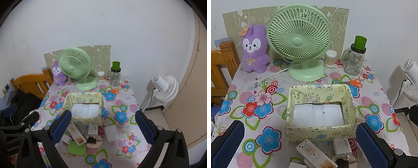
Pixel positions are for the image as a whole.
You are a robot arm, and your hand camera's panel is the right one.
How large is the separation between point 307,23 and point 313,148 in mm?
361

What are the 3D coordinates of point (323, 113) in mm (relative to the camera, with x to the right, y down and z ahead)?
(32, 105, 474)

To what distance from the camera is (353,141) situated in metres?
0.408

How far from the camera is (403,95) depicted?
3.817 feet

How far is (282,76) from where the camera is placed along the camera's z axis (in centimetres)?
60.6

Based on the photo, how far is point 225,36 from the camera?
549 millimetres

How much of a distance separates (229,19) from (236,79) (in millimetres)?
305

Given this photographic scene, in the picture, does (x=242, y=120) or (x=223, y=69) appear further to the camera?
(x=223, y=69)

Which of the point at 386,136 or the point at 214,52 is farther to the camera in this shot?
the point at 214,52

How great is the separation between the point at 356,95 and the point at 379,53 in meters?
0.389

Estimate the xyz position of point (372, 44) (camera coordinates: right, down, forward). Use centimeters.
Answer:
(34.0, -22.5, 71.0)

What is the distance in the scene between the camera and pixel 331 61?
66.1 centimetres

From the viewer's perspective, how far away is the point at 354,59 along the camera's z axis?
589 millimetres

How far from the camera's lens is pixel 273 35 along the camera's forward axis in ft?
1.352

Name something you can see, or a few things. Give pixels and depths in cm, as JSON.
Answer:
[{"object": "yellow box", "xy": [321, 111], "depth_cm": 48.0}]

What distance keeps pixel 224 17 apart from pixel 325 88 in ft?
1.871

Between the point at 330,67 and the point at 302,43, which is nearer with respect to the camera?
the point at 302,43

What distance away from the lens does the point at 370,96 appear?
0.557 metres
